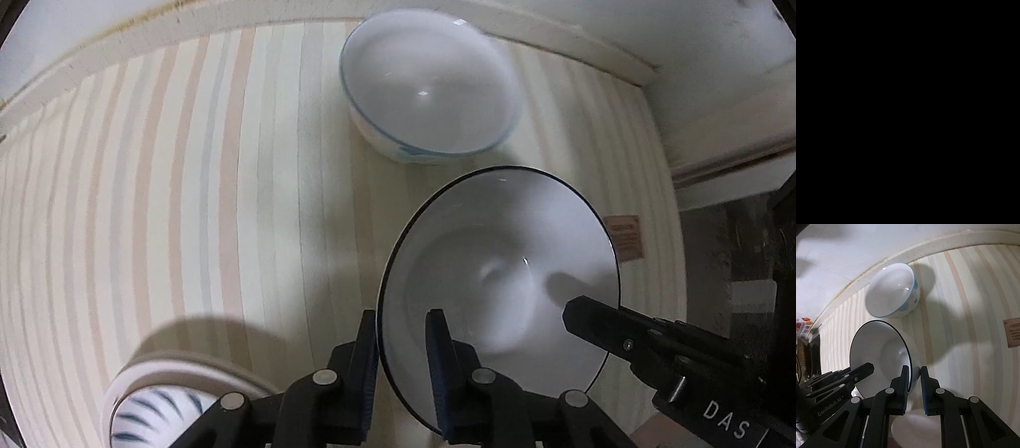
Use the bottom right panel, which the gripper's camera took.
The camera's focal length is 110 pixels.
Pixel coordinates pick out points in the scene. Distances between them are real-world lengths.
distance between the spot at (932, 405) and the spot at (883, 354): 12.9 cm.
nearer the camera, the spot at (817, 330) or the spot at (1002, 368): The spot at (1002, 368).
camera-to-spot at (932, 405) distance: 6.4 cm.
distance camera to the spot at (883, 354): 17.8 cm.
